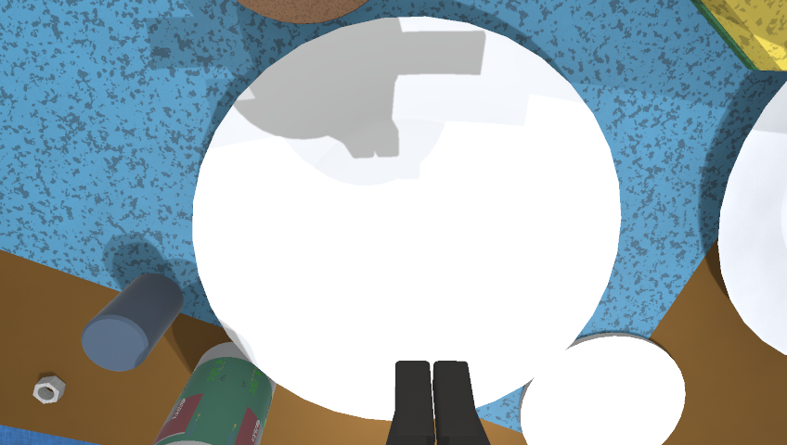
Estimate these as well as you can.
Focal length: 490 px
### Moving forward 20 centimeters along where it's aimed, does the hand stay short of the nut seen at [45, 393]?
no

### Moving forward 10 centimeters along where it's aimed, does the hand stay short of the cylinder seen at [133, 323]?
no

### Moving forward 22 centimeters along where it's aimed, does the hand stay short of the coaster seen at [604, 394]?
no

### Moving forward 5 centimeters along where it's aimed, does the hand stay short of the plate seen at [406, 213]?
yes

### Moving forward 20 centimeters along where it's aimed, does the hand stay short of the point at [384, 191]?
no

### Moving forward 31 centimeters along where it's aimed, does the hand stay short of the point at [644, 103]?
no

